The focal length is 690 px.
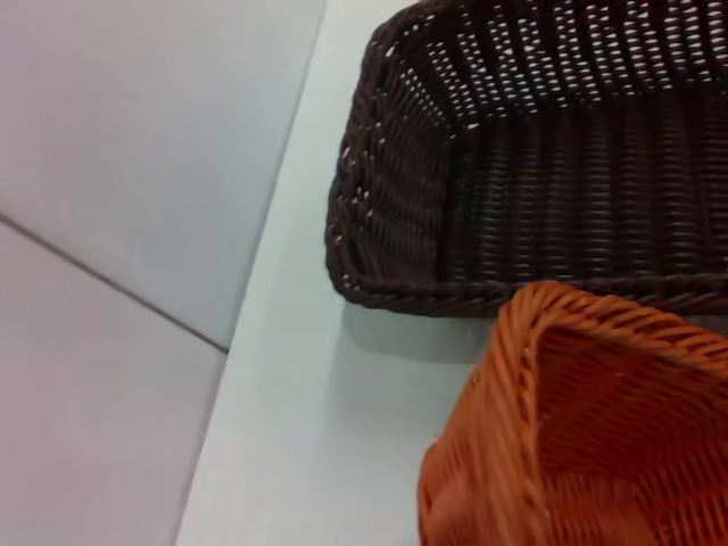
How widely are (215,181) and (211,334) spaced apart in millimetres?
114

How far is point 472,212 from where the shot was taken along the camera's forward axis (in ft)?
1.52

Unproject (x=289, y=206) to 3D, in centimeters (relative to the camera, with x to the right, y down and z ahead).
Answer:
(-5.5, -5.7, 57.0)

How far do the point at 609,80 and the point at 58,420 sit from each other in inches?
15.16

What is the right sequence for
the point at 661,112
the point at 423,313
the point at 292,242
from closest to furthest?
the point at 423,313, the point at 661,112, the point at 292,242

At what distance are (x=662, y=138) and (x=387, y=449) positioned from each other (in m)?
0.25

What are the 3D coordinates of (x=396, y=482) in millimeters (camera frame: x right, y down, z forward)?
(24, 126, 423)

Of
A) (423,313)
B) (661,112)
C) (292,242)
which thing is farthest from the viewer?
(292,242)

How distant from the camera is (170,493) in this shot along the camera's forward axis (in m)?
0.47

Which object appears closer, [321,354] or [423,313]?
[423,313]

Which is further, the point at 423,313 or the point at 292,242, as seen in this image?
the point at 292,242

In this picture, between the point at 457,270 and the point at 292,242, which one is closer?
the point at 457,270

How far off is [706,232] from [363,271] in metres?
0.19

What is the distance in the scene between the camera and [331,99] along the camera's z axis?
0.60 m

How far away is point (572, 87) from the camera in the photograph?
0.45 metres

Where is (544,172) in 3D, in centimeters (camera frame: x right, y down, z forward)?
(12.1, -6.7, 44.9)

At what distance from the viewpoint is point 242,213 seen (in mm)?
545

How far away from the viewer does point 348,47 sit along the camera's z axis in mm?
615

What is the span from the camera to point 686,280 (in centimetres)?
28.9

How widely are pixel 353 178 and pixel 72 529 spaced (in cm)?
25.8

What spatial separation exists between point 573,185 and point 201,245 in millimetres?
259

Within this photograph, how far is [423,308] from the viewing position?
35.0 cm

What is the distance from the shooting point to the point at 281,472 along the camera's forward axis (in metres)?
0.46
